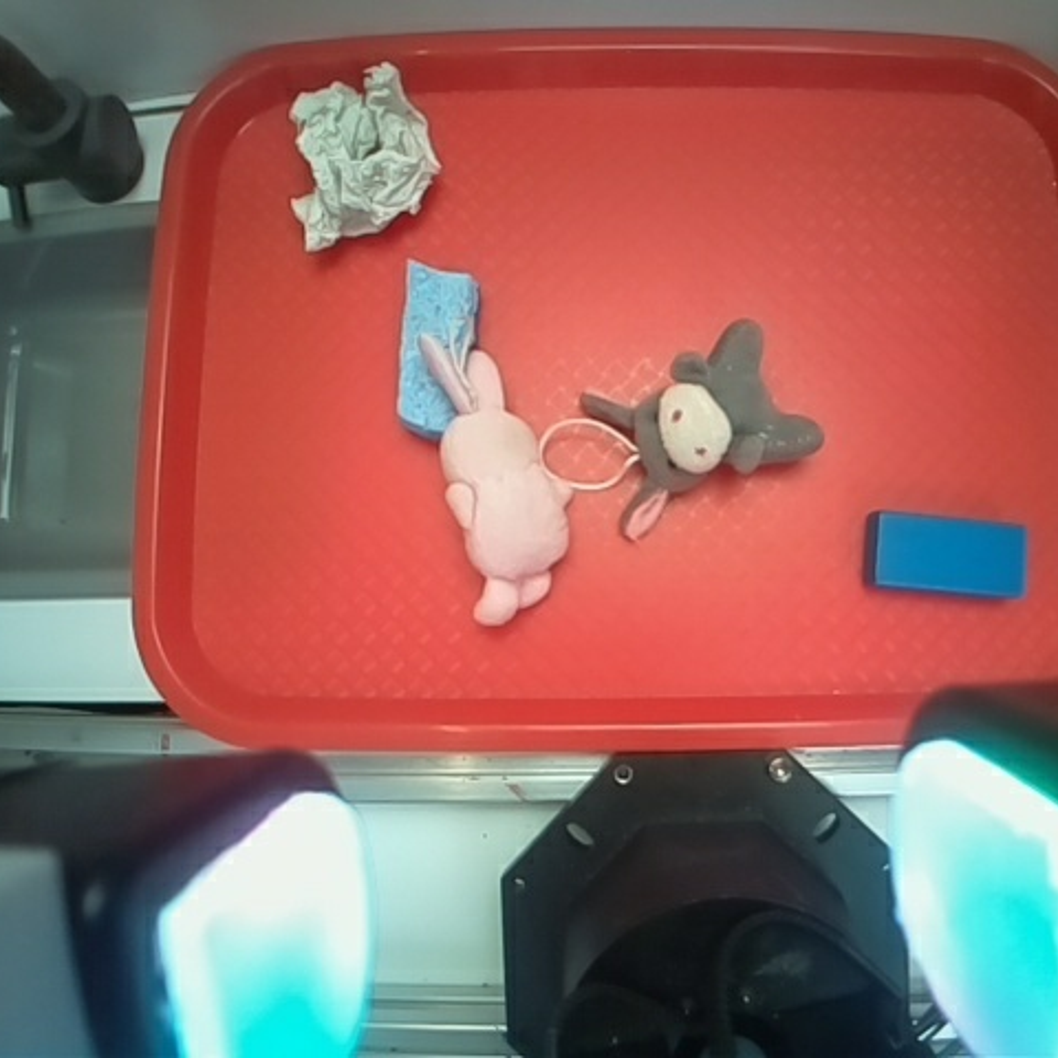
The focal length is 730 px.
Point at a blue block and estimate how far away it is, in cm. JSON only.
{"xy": [942, 552], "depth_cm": 29.3}
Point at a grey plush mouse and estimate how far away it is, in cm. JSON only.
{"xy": [706, 426], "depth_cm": 26.9}
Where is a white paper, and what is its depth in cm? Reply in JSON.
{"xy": [364, 150], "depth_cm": 29.7}
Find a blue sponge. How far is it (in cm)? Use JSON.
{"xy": [424, 395], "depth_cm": 29.3}
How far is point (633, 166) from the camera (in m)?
0.319
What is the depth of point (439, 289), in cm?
29.4
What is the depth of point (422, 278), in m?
0.294
